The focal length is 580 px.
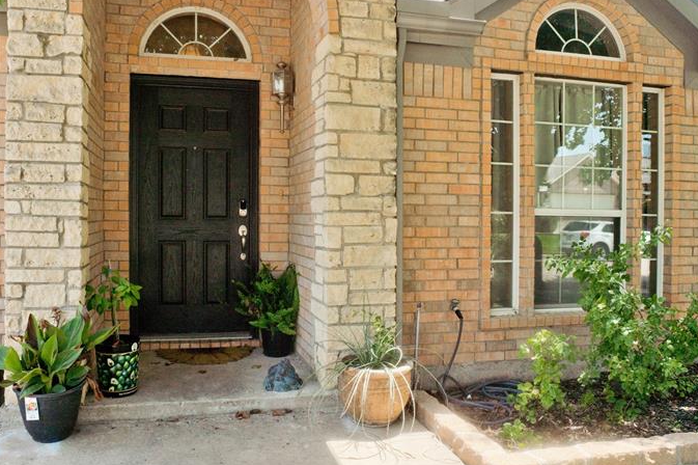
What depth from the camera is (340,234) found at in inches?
162

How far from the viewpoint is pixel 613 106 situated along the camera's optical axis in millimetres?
5360

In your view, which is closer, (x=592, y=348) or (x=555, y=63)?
(x=592, y=348)

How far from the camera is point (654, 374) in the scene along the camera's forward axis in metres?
4.32

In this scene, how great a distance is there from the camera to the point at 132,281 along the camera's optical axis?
5.07m

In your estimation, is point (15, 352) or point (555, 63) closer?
point (15, 352)

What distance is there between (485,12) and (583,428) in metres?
3.28

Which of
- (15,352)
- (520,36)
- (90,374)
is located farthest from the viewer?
(520,36)

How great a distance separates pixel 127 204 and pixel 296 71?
187cm

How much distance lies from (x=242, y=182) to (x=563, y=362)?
10.6 ft

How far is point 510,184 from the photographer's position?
504 cm

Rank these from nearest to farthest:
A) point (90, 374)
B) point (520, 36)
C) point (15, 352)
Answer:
point (15, 352) → point (90, 374) → point (520, 36)

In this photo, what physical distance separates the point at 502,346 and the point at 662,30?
10.6ft

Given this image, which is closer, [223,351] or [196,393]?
[196,393]

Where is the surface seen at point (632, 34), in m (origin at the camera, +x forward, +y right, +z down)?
(5.27, 2.52, -1.77)

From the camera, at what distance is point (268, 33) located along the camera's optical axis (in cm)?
525

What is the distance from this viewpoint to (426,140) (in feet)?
15.2

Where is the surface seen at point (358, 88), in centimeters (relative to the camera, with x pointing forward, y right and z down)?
(417, 6, -103)

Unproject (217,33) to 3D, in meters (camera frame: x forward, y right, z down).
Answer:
(5.22, -1.20, -1.80)

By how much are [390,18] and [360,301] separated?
208 cm

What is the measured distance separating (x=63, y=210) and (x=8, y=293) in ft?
2.08

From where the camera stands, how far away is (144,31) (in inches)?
194

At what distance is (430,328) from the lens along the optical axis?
4.71 m
